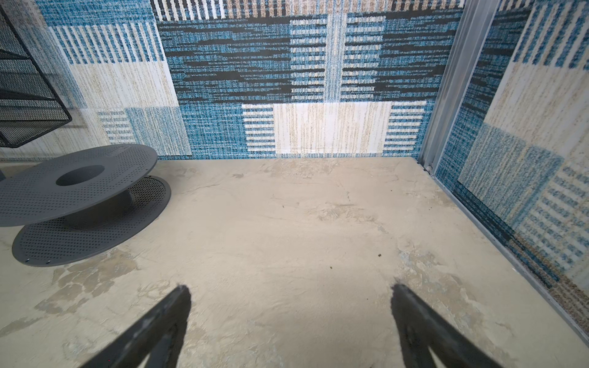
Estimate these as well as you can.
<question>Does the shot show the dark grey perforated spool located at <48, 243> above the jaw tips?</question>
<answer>Yes.</answer>
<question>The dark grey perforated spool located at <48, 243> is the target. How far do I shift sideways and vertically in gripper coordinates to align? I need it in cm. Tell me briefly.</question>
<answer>The gripper should go 33.0 centimeters left and 11.0 centimeters down.</answer>
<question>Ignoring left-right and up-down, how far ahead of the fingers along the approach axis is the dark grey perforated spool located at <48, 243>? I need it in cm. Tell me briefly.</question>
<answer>I'd say 15.9 centimeters.</answer>
